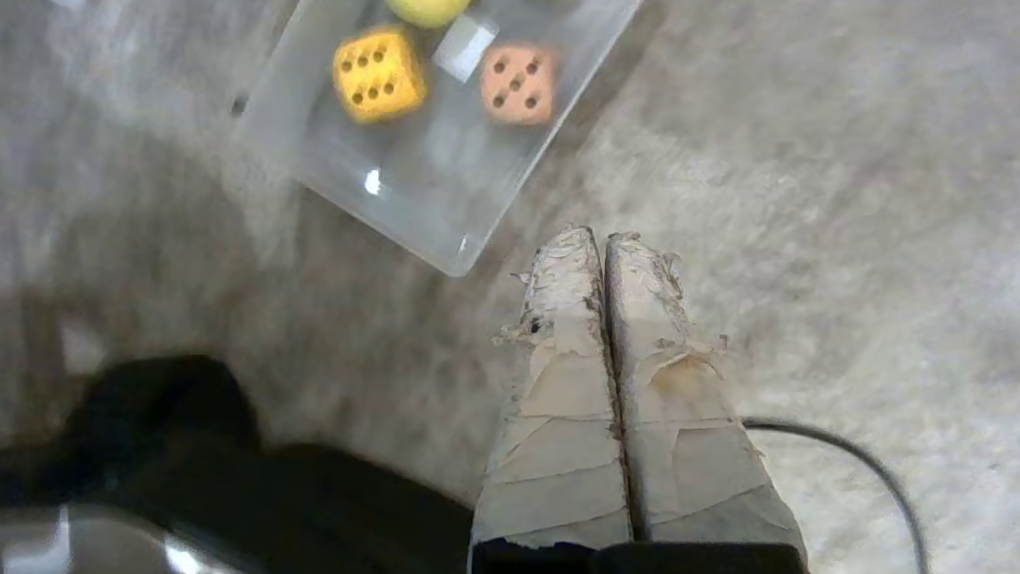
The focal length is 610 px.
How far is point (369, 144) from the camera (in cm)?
47.2
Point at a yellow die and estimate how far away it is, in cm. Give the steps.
Location: (378, 69)
Opposite edges: (336, 89), (419, 62)
Apparent size = sqrt((419 - 336)^2 + (89 - 62)^2) = 87 px
Physical size ≈ 6.0 cm
Depth = focal length * physical size / apparent size = 610 * 6.0 / 87 = 42.1 cm
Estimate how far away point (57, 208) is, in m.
0.50
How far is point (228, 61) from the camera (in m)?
0.46
